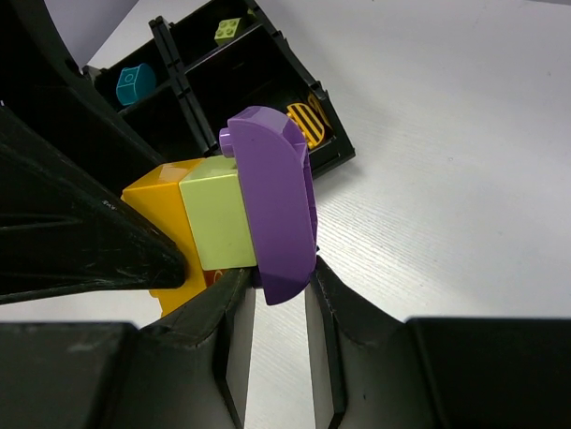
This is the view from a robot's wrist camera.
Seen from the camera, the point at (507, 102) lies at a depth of thirty-six centimetres.
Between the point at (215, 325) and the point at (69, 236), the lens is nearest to the point at (215, 325).
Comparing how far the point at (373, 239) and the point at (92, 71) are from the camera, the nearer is the point at (373, 239).
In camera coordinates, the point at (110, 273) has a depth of twelve centimetres.
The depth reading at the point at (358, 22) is forty-seven centimetres.
